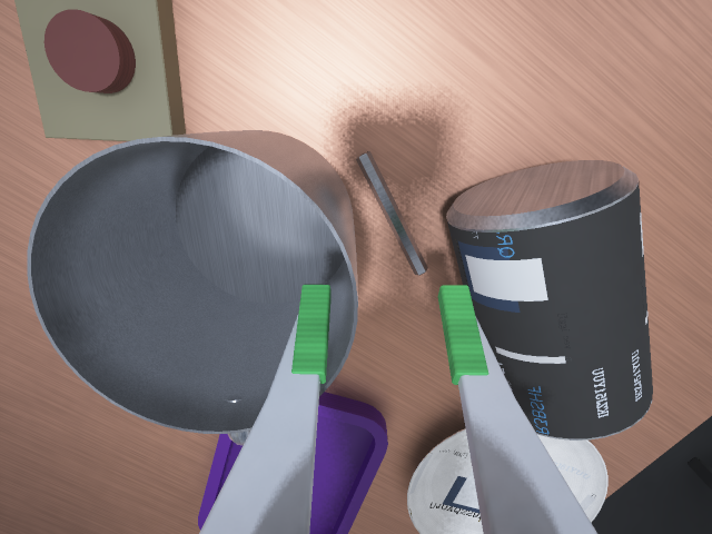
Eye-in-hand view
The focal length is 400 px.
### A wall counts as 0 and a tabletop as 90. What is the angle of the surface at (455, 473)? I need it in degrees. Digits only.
90

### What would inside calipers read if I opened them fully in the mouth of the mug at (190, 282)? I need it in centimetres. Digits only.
9.8

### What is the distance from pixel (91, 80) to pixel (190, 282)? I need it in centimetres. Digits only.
9.9

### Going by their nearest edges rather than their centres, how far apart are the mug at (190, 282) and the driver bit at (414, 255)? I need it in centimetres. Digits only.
1.1

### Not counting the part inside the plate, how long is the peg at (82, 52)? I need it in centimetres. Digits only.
1.3

